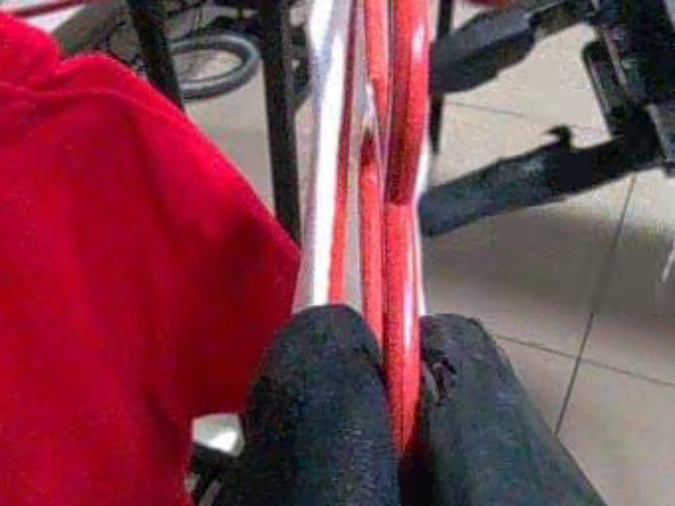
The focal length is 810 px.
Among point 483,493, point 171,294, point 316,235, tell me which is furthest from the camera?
point 171,294

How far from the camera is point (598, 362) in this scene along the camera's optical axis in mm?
1114

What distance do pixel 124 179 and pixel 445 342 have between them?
0.32 m

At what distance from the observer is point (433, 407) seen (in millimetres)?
75

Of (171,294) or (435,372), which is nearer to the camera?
(435,372)

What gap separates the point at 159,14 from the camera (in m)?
0.60

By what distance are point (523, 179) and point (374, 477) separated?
0.23 meters

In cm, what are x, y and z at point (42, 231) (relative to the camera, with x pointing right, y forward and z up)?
(-14.2, 38.2, 1.0)

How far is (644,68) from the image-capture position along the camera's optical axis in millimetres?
260

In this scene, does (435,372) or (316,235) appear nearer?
(435,372)

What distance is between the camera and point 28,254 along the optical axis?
38.5 centimetres

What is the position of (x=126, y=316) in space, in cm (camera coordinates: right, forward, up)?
(-11.3, 42.5, -3.5)

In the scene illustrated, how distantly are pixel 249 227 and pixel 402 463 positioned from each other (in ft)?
1.11

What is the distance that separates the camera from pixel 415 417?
0.248 feet

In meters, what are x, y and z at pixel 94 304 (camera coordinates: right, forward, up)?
(-0.127, 0.414, -0.027)

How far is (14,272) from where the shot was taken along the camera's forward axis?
0.39 meters

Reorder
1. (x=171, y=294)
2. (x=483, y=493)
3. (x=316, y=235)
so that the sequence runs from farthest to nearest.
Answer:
1. (x=171, y=294)
2. (x=316, y=235)
3. (x=483, y=493)

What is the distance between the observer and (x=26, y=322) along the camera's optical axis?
0.40m

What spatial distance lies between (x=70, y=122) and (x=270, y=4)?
449 millimetres

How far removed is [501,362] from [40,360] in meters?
0.38

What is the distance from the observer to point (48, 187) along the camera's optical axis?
0.37 m

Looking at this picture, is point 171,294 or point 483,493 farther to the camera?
point 171,294
